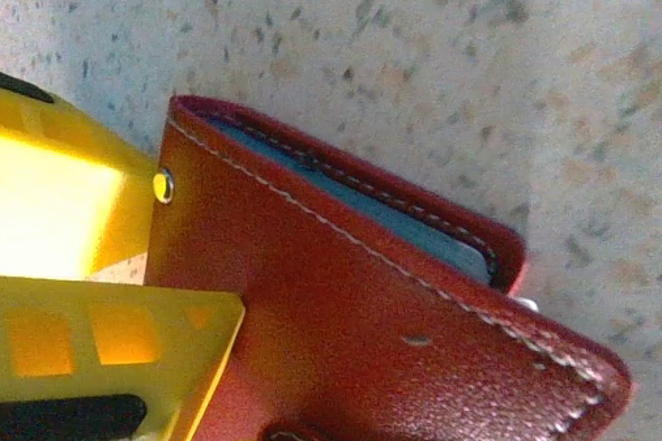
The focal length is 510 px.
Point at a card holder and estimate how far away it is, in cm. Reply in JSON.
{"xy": [392, 356], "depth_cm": 7.7}
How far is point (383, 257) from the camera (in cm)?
7.3
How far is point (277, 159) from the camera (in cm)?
9.0
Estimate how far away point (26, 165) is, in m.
0.094
